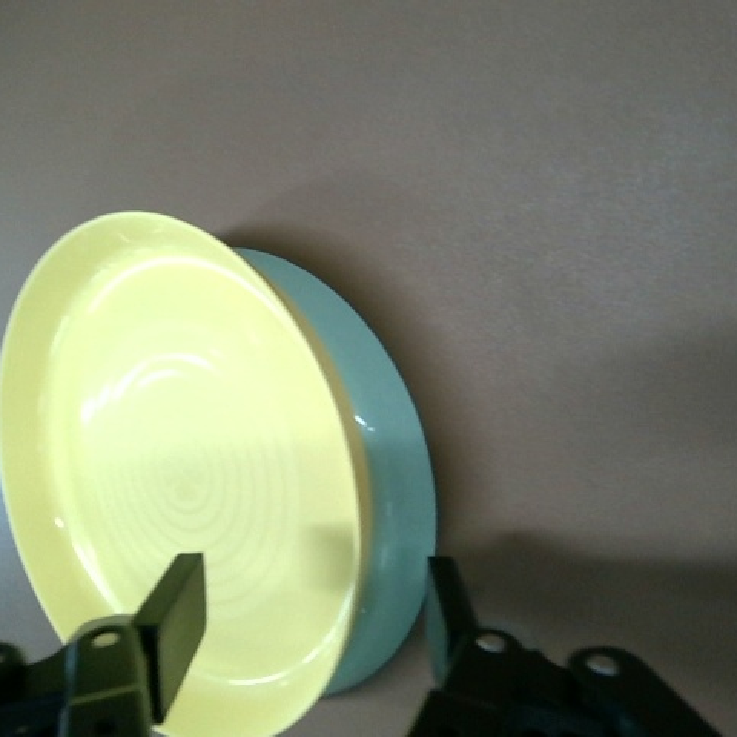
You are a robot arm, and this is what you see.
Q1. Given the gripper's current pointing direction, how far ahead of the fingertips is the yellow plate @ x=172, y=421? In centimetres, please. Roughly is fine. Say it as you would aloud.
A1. Seven centimetres.

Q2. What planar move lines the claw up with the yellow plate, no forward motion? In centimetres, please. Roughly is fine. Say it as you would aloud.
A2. Six centimetres left; three centimetres up.

